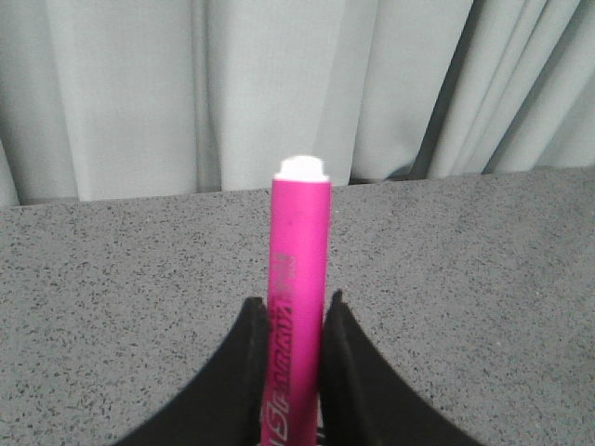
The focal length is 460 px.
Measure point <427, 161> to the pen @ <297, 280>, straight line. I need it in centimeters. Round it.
41

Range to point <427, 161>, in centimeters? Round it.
48

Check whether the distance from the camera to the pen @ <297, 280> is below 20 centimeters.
Yes

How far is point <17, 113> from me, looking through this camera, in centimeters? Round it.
31

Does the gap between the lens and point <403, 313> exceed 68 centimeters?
No

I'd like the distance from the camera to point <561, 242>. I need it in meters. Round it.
0.44

